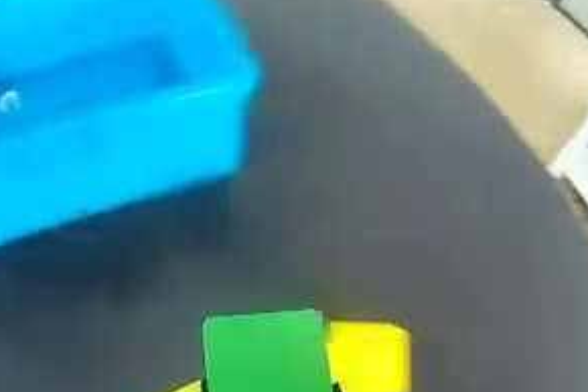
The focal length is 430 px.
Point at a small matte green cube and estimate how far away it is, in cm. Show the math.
Location: (266, 358)
Edge pixels: (208, 379), (329, 368)
Span in the image = √((329 - 208)² + (379 - 368)²) = 121 px
Physical span ≈ 3.0 cm
Depth = focal length × physical span / span in the image = 430 × 3.0 / 121 = 10.7 cm
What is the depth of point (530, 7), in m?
2.153
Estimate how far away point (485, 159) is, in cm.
27.8
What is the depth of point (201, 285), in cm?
20.5
